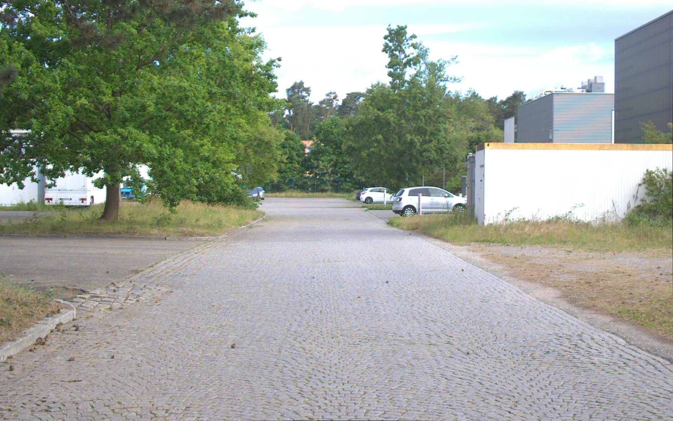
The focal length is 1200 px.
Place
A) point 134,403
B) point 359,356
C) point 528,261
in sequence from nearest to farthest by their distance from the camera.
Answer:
point 134,403 → point 359,356 → point 528,261

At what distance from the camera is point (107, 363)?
10.4 metres

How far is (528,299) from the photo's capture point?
1645cm

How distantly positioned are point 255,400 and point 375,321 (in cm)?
522

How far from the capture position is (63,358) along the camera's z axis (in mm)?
10741

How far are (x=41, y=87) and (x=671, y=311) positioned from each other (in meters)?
22.4

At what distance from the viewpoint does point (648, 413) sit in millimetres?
8246

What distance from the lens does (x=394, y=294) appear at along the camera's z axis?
16784mm

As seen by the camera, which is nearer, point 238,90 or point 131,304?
point 131,304

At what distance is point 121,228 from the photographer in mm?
35686

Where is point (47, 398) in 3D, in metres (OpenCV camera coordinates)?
(-2.06, 1.37, 8.62)

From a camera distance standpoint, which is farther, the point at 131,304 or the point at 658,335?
the point at 131,304

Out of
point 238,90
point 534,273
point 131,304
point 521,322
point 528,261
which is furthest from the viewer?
point 238,90

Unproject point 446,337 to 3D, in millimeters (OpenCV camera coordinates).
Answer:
(1138, 1321, 12164)

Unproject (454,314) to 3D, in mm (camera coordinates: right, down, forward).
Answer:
(1428, 1273, 14251)

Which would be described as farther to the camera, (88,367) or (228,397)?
(88,367)

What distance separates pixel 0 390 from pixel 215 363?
2.01 metres

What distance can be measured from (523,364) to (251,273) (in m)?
11.0

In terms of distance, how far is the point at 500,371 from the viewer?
9.95m

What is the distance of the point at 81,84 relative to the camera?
114ft

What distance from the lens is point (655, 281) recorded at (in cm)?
1923

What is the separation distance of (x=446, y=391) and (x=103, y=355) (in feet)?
11.5

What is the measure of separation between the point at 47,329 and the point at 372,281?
771 centimetres
